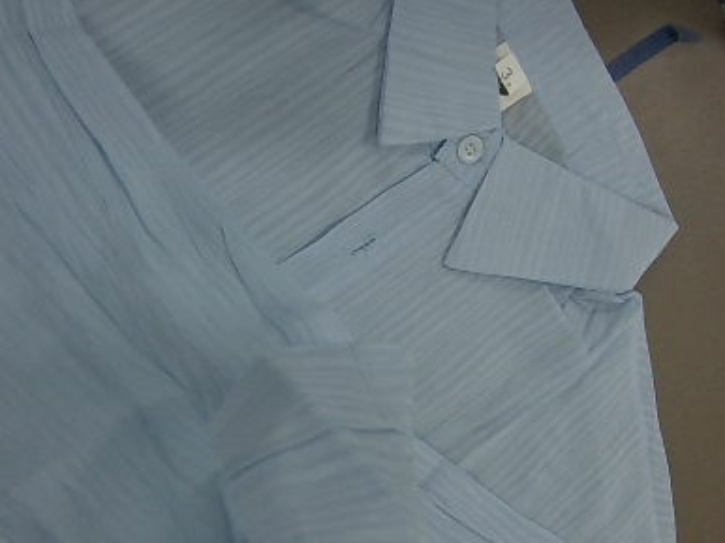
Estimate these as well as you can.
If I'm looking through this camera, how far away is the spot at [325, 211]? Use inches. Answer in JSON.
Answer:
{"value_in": 14.6}
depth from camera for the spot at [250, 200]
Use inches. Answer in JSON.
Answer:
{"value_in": 14.1}
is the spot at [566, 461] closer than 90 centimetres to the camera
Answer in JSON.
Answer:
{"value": true}
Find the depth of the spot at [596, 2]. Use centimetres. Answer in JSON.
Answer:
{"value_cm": 41.4}
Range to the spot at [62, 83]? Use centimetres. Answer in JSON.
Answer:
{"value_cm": 31.5}
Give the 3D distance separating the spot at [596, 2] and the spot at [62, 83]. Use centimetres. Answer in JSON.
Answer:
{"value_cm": 24.5}
